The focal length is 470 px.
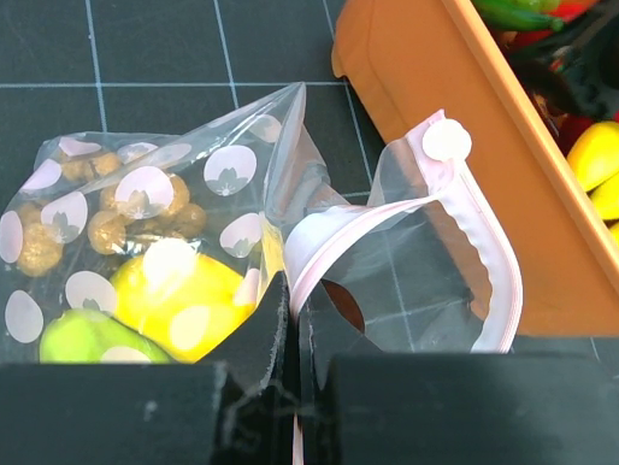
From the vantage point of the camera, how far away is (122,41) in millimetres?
368

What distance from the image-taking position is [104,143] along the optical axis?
1.107ft

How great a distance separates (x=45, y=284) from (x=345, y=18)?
299 mm

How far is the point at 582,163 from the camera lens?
1.065ft

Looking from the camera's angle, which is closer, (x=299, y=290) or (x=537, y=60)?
(x=299, y=290)

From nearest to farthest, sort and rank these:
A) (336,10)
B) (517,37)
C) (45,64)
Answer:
(45,64), (517,37), (336,10)

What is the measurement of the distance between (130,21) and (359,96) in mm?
197

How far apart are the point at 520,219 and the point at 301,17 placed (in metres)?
0.276

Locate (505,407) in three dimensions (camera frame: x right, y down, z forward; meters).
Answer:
(0.013, 0.012, 0.032)

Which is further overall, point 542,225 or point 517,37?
point 517,37

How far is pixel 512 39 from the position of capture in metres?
0.416

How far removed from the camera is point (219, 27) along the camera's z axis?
0.405 m

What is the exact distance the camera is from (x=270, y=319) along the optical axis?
0.357ft

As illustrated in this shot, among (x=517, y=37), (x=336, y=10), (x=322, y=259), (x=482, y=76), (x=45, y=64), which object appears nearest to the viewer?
(x=322, y=259)

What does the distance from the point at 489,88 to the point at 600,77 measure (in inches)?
4.96

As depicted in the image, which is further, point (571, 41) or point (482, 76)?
point (571, 41)

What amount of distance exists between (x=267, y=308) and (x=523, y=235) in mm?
249

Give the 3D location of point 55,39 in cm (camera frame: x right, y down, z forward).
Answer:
(-19.0, -14.5, 34.9)

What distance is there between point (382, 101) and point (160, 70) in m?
0.179

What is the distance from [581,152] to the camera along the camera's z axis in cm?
32.7

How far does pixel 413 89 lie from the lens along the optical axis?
0.341 meters

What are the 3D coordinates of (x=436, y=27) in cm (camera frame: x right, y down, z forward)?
(7.9, -12.8, 29.3)

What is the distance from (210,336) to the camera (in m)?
0.265
